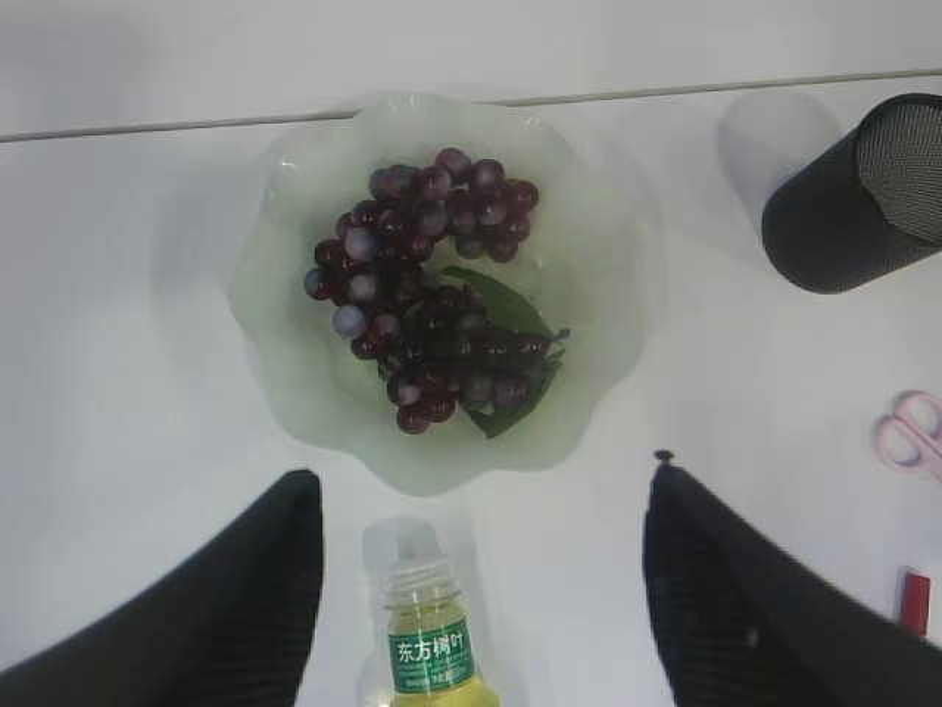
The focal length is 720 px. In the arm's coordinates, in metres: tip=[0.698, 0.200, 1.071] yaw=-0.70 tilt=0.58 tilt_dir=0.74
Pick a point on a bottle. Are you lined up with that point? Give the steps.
Bottle: pixel (436, 673)
Where the gripper would land: (432, 491)
Offset right in the image ≈ 0.004 m
Offset up in the image ≈ -0.086 m
Image right, in the arm's axes = (cos(yaw), sin(yaw)) = (cos(-0.70), sin(-0.70)) = (0.765, -0.644)
Image up, in the arm's axes = (-sin(yaw), cos(yaw)) = (0.644, 0.765)
Move = offset right × image right + offset up × image up = 0.004 × (0.765, -0.644) + (-0.086) × (0.644, 0.765) = (-0.052, -0.068) m
Goal = tip + move = (0.698, 0.200) + (-0.052, -0.068) = (0.646, 0.132) m
Length of the move = √((-0.052)² + (-0.068)²) = 0.086 m
Lined up (within 0.02 m)? 0.086 ≥ 0.02, so no
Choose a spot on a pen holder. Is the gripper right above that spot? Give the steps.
Pen holder: pixel (858, 214)
Where the gripper would land: (432, 491)
Offset right in the image ≈ 0.210 m
Offset up in the image ≈ 0.139 m
Image right, in the arm's axes = (cos(yaw), sin(yaw)) = (cos(-0.70), sin(-0.70)) = (0.765, -0.644)
Image up, in the arm's axes = (-sin(yaw), cos(yaw)) = (0.644, 0.765)
Move = offset right × image right + offset up × image up = 0.210 × (0.765, -0.644) + 0.139 × (0.644, 0.765) = (0.250, -0.029) m
Goal = tip + move = (0.698, 0.200) + (0.250, -0.029) = (0.948, 0.171) m
Length of the move = √(0.250² + (-0.029)²) = 0.252 m
Lined up (within 0.02 m)? 0.252 ≥ 0.02, so no
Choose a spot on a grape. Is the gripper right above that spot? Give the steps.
Grape: pixel (449, 158)
Where the gripper would land: (432, 491)
Offset right in the image ≈ 0.005 m
Offset up in the image ≈ 0.171 m
Image right, in the arm's axes = (cos(yaw), sin(yaw)) = (cos(-0.70), sin(-0.70)) = (0.765, -0.644)
Image up, in the arm's axes = (-sin(yaw), cos(yaw)) = (0.644, 0.765)
Move = offset right × image right + offset up × image up = 0.005 × (0.765, -0.644) + 0.171 × (0.644, 0.765) = (0.114, 0.128) m
Goal = tip + move = (0.698, 0.200) + (0.114, 0.128) = (0.812, 0.328) m
Length of the move = √(0.114² + 0.128²) = 0.171 m
Lined up (within 0.02 m)? 0.171 ≥ 0.02, so no
